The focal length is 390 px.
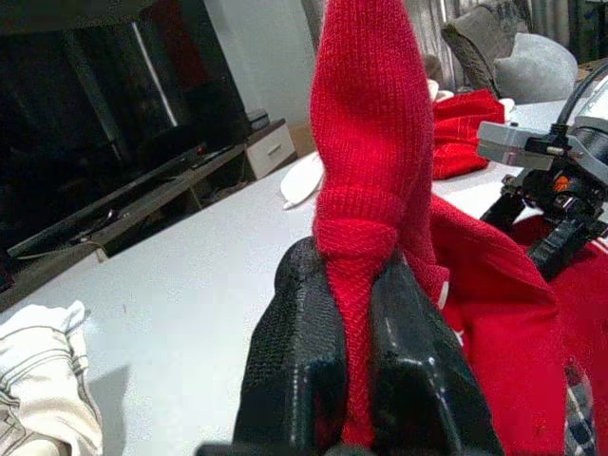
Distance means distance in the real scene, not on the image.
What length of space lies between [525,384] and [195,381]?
0.900 feet

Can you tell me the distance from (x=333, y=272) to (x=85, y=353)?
1.131ft

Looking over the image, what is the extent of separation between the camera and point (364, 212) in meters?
0.071

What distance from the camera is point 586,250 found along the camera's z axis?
0.281 meters

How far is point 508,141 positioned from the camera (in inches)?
10.35

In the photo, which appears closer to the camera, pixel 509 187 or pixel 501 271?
pixel 501 271

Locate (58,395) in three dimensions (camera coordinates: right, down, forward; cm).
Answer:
(-18.2, 12.4, 28.5)

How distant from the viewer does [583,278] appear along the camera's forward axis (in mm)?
271

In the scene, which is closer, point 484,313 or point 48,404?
point 484,313

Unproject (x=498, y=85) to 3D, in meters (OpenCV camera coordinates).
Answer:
(0.587, -0.433, 1.158)

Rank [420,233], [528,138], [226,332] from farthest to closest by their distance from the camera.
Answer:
1. [226,332]
2. [528,138]
3. [420,233]

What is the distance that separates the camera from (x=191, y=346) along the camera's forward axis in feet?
1.352

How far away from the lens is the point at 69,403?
284mm

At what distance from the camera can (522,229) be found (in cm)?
31.2

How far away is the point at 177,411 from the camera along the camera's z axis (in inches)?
12.93

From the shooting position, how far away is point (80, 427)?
0.909ft

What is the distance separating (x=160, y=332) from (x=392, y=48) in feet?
1.512

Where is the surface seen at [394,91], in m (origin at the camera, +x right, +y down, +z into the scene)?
(0.017, -0.026, 0.074)

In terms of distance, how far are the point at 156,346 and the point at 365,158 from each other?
42.7 cm

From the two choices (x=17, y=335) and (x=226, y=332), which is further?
(x=226, y=332)

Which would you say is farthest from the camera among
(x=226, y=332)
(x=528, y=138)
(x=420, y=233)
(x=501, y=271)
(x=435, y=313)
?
(x=226, y=332)

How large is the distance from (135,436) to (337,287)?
0.334 m

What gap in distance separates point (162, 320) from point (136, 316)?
0.059 metres
